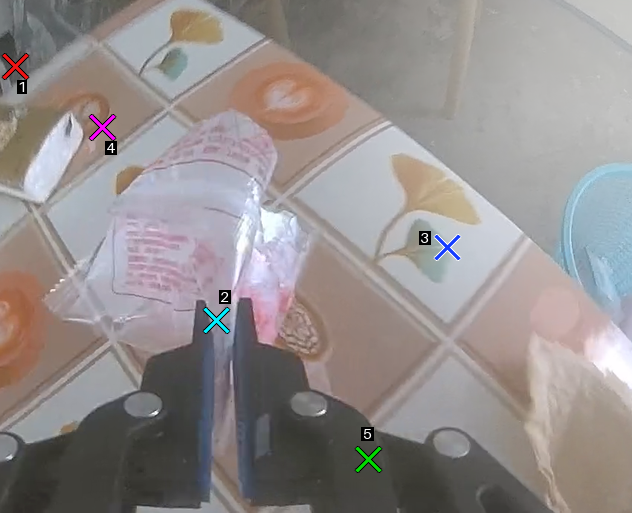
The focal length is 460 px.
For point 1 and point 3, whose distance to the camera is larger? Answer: point 1
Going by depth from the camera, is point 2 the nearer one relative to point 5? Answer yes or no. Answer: no
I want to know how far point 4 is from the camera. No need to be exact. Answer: 24 cm
